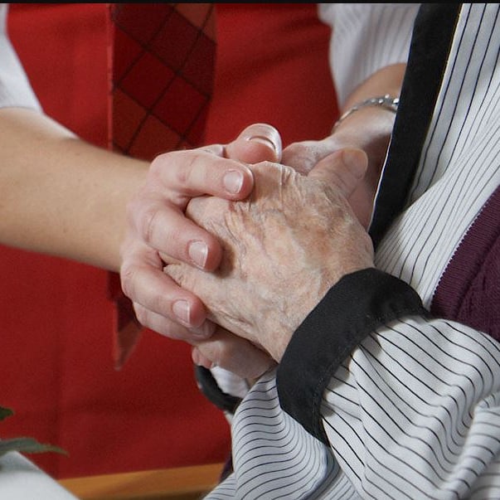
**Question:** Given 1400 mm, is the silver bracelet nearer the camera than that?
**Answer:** yep

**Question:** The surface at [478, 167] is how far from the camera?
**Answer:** 746 mm

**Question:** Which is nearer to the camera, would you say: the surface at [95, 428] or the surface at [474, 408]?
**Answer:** the surface at [474, 408]

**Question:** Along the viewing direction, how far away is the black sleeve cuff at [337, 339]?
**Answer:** 694 mm

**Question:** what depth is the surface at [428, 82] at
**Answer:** 779 mm

